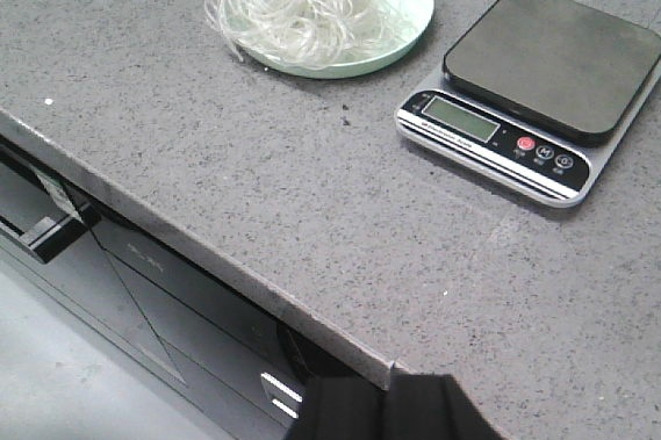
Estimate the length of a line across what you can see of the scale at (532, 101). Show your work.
Physical size ~ 14.0 cm
Opposite edges: (453, 46), (624, 132)
Size in pixels = sqrt((624 - 453)**2 + (132 - 46)**2) = 191 px
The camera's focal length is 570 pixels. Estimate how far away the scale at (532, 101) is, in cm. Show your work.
Depth = focal length * physical size / size in pixels = 570 * 14.0 / 191 = 41.8 cm
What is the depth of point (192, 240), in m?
0.382
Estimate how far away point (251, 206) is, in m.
0.392
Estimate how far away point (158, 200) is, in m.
0.393
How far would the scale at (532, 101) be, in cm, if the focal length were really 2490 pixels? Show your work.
Depth = focal length * physical size / size in pixels = 2490 * 14.0 / 191 = 182.5 cm
